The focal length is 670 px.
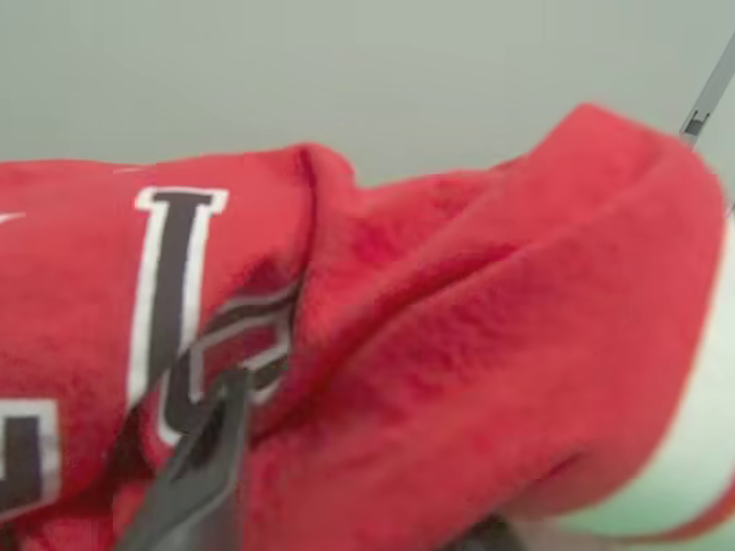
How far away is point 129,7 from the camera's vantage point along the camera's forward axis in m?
0.511

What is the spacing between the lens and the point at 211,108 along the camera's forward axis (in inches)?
23.51

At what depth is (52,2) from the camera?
47.6cm

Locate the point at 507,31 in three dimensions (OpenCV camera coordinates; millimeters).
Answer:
(150, -262, 765)

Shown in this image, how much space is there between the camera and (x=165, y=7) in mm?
528

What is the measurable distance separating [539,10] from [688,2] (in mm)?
244

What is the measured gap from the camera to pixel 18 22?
468mm

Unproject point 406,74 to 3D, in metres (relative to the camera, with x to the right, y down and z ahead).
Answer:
(0.038, -0.204, 0.713)

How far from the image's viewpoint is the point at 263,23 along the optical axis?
0.586m

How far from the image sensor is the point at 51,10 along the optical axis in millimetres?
479

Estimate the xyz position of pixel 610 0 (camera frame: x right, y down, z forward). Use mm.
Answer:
(287, -325, 846)

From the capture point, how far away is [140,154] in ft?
1.888

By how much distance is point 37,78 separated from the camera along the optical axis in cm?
49.3
